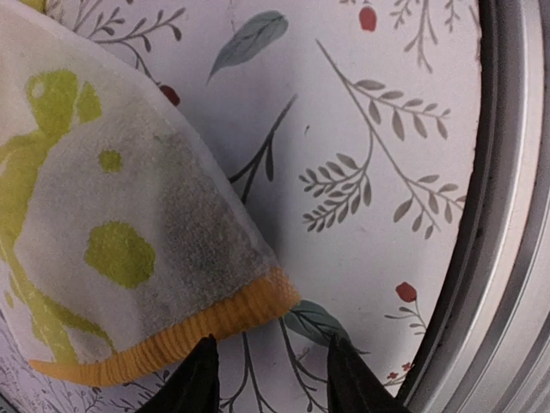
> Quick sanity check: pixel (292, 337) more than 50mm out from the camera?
yes
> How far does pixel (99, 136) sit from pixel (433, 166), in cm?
11.4
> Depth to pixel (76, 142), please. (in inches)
3.7
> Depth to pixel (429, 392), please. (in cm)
9.3
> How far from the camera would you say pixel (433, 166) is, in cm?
7.8
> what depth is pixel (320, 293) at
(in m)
0.094
